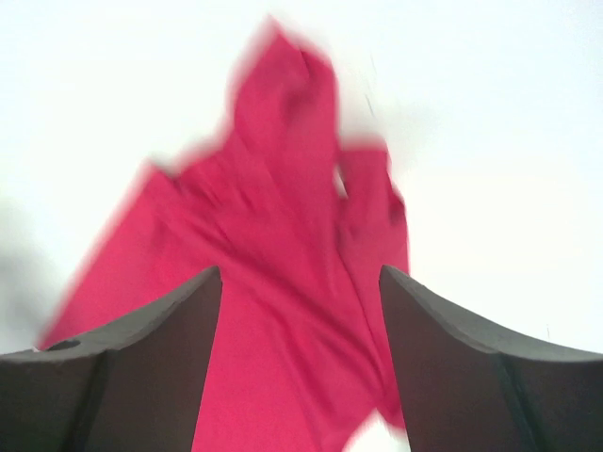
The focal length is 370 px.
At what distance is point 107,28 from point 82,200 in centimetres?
21.1

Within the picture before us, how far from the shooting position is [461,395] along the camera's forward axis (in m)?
0.075

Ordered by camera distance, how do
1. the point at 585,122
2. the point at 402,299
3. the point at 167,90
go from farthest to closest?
the point at 167,90 > the point at 585,122 > the point at 402,299

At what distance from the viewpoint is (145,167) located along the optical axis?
17.46 inches

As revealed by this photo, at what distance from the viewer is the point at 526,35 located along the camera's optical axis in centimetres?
37.8

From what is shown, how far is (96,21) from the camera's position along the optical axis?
44.1cm

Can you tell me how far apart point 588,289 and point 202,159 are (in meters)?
0.446

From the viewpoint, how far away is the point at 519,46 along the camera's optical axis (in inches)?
14.96

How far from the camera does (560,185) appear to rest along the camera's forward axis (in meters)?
0.382

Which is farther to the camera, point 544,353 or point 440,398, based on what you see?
point 440,398

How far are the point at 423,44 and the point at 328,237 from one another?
0.232 meters

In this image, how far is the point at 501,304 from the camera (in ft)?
1.302

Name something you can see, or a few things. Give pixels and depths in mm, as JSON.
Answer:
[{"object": "shirt", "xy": [283, 245], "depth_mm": 417}]

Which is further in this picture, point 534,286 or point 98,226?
point 98,226

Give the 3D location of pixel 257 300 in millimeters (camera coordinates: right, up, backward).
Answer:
(-53, -82, -430)

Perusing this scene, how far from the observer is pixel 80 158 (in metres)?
0.455

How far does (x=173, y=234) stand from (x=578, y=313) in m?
0.456

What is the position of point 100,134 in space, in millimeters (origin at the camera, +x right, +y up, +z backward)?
(-249, 119, -449)
